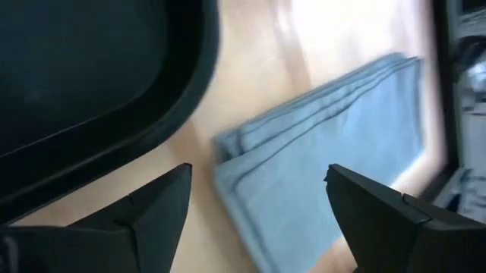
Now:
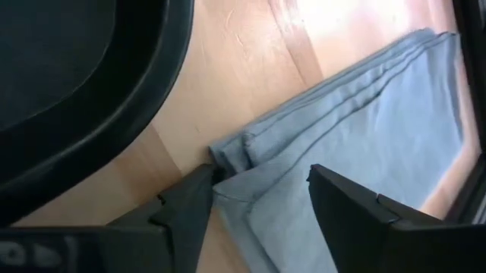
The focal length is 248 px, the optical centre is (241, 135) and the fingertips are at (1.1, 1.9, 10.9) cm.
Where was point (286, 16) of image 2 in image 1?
[285, 28]
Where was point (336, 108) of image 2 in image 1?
[312, 116]
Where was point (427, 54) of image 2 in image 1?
[397, 75]
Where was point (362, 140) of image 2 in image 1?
[332, 141]
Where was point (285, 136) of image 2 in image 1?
[270, 135]
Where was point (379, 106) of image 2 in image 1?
[348, 116]
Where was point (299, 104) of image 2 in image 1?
[284, 111]
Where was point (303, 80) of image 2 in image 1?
[294, 88]
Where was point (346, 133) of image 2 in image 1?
[319, 135]
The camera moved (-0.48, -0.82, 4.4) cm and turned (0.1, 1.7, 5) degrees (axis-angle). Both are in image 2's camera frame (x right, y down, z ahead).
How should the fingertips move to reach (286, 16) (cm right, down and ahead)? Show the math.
In image 1: (285, 28)
Lens distortion: small
Without the rotation = (285, 28) rotated by (-0.1, -1.7, -5) degrees = (268, 26)
Parallax in x = 268 - 286 = -18 px
Pixels from centre = 268 - 241 = 27 px
Depth = (focal length * move right - pixels from centre * move ahead) / parallax = (248 * (-0.48) - 27 * 4.4) / (-18) = (-119.04 - 118.8) / (-18) = -237.84 / (-18) = 13.2 cm
Right of the camera = (x - centre x) * depth / focal length = (286 - 241) * 13.2 / 248 = 2.4 cm
Down from the camera = (y - centre y) * depth / focal length = (16 - 135) * 13.2 / 248 = -6.3 cm
From the fingertips = (right, down, depth) - fingertips = (2.4, -6.3, 13.2) - (1.1, 1.9, 10.9) = (1.3, -8.2, 2.3) cm
If I closed now, would that point be between the fingertips? no
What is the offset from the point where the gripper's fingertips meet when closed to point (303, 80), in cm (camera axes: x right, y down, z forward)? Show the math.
In image 1: (294, 88)
Lens distortion: small
Without the rotation = (294, 88) rotated by (-0.1, -1.7, -5) degrees = (282, 85)
Parallax in x = 282 - 303 = -21 px
Pixels from centre = 282 - 241 = 41 px
Depth = (focal length * move right - pixels from centre * move ahead) / parallax = (248 * (-0.48) - 41 * 4.4) / (-21) = (-119.04 - 180.4) / (-21) = -299.44 / (-21) = 14.3 cm
Right of the camera = (x - centre x) * depth / focal length = (303 - 241) * 14.3 / 248 = 3.6 cm
Down from the camera = (y - centre y) * depth / focal length = (80 - 135) * 14.3 / 248 = -3.2 cm
From the fingertips = (right, down, depth) - fingertips = (3.6, -3.2, 14.3) - (1.1, 1.9, 10.9) = (2.5, -5.1, 3.4) cm
If I closed now, would that point be between the fingertips? no
